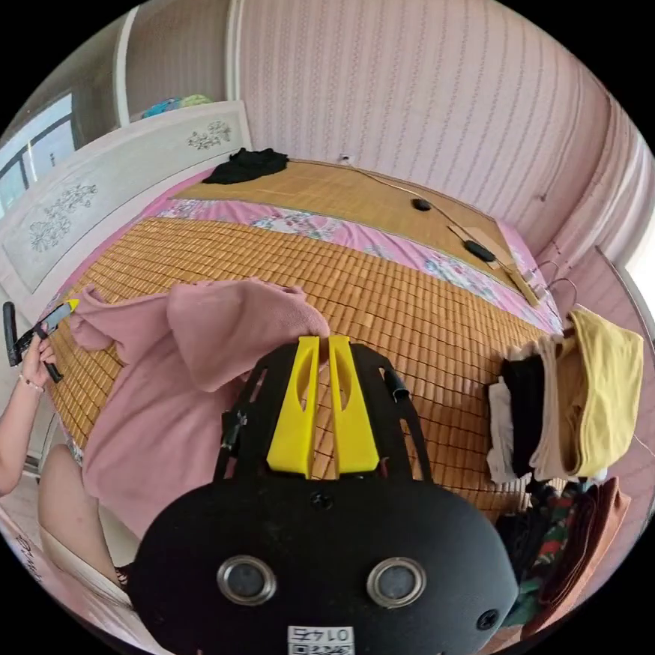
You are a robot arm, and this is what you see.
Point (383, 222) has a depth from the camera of 72 cm.
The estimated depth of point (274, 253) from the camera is 55 cm.
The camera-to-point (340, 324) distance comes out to 43 cm.
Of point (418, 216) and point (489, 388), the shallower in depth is point (489, 388).
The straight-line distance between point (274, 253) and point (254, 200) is 43 cm.
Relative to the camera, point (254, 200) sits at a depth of 77 cm.
